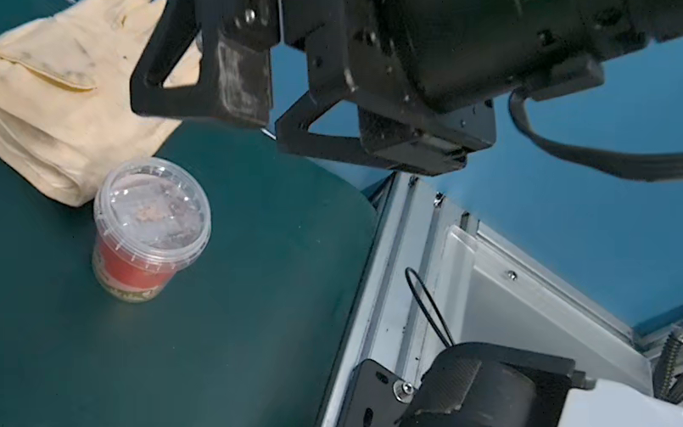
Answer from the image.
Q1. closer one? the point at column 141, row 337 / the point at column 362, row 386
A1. I'd say the point at column 141, row 337.

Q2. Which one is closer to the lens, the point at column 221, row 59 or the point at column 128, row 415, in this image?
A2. The point at column 221, row 59 is closer to the camera.

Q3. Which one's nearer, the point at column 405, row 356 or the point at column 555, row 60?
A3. Going with the point at column 555, row 60.

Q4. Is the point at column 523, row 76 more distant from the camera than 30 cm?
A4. No.

